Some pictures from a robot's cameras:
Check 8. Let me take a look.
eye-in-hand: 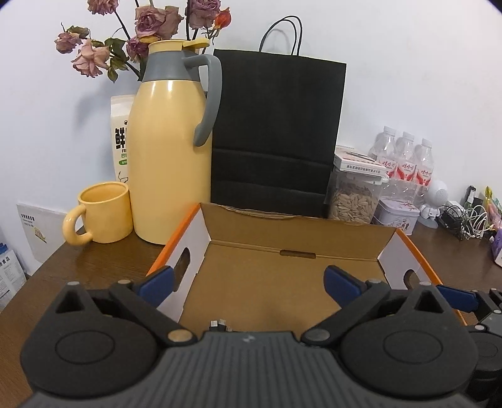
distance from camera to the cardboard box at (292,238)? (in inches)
Approximately 14.2 inches.
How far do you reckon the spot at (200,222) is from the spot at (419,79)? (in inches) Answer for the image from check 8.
Approximately 25.0 inches.
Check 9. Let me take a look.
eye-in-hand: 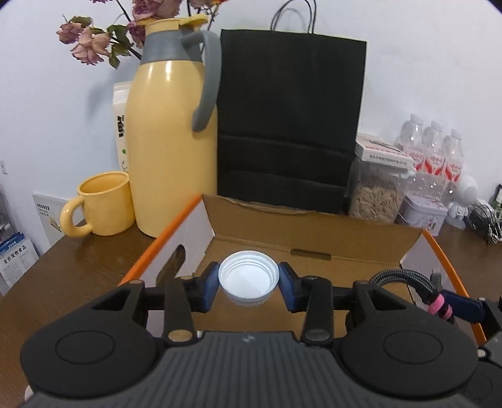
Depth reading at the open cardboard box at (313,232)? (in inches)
Approximately 12.1 inches.
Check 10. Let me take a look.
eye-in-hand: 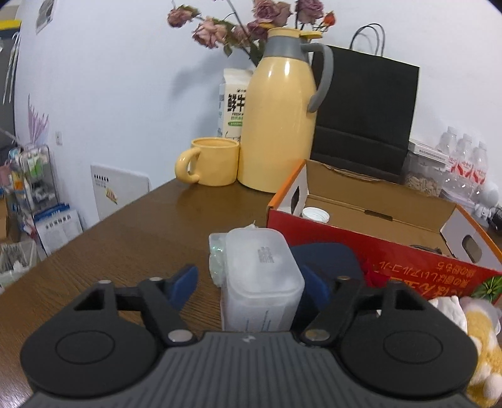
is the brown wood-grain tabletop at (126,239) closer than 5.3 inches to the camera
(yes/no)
No.
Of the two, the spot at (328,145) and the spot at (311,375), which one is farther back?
The spot at (328,145).
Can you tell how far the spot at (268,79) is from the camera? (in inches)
Approximately 14.0 inches.
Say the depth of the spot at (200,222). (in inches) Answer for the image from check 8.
Approximately 13.4 inches.
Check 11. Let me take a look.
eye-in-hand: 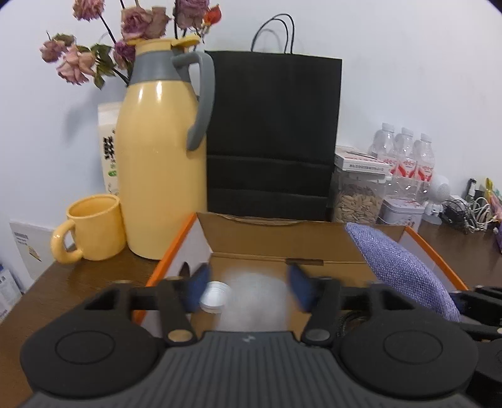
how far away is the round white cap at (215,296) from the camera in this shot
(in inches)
Approximately 9.7 inches.
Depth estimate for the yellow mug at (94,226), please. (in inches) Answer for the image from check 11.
Approximately 11.3 inches.
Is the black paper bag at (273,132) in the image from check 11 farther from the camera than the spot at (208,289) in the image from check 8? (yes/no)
Yes.
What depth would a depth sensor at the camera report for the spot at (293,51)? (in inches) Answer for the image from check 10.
Approximately 13.3 inches.
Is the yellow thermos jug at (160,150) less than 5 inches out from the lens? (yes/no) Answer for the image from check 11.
No.
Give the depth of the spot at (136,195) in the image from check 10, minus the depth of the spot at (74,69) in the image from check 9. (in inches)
17.7 inches.
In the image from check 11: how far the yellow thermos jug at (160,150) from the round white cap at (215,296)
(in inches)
Approximately 7.3 inches.
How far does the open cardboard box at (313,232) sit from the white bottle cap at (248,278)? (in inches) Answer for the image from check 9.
Approximately 7.4 inches.
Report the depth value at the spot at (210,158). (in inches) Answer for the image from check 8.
Approximately 14.3 inches.
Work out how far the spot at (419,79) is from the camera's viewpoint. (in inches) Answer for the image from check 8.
Approximately 16.6 inches.
